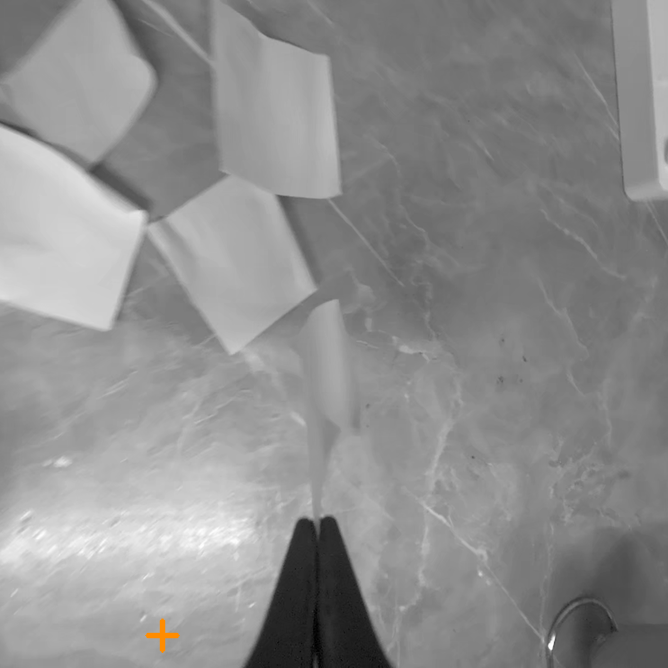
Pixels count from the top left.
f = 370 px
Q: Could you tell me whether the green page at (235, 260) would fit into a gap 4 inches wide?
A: Yes.
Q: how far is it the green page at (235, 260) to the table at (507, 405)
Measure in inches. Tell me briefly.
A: It comes to 7.6 inches.
